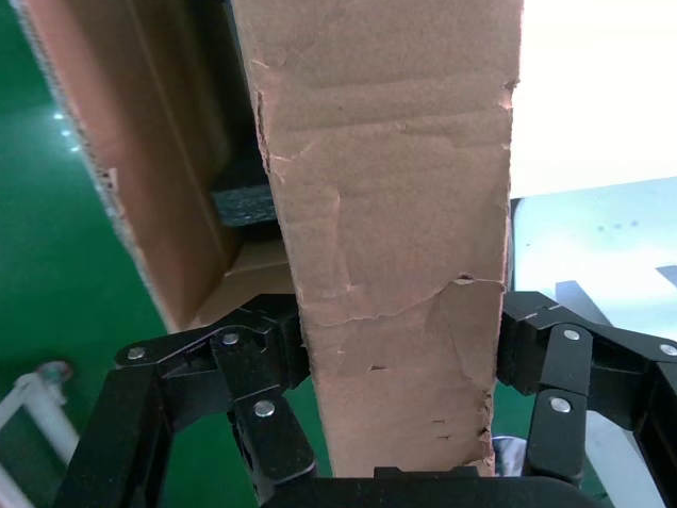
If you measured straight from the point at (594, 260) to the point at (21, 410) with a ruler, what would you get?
165.4 centimetres.
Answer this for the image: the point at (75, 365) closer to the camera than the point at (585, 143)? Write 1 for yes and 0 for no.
0
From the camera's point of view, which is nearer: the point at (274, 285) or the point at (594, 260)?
The point at (274, 285).
